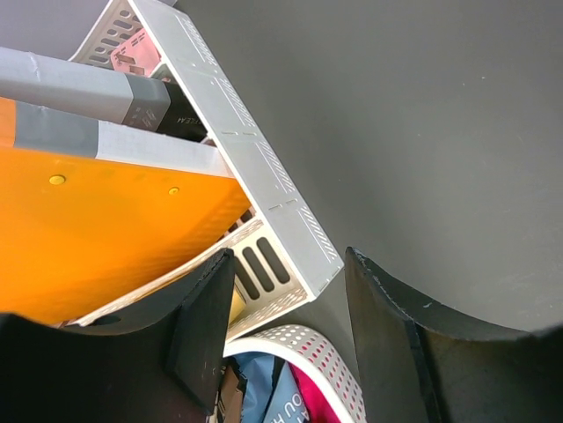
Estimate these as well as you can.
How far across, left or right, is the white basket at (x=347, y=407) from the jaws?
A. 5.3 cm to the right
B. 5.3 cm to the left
A
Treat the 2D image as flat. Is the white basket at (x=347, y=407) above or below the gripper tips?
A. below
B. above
A
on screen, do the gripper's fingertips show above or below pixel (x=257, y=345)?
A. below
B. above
B
